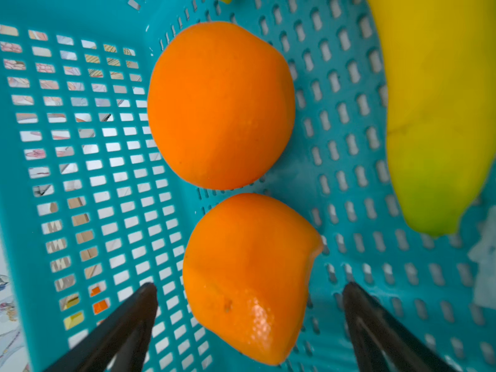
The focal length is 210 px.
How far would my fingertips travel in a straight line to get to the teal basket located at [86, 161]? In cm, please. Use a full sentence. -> Measured from the fingertips, the teal basket located at [86, 161] is 13.1 cm away.
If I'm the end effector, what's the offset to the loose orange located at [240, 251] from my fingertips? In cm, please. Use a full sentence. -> The hand-frame displacement from the fingertips to the loose orange located at [240, 251] is 0.2 cm left, 2.1 cm up and 0.4 cm forward.
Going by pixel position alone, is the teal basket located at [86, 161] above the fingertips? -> Yes.
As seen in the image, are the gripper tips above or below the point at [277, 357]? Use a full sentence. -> The gripper tips appear above the point at [277, 357] in the image.
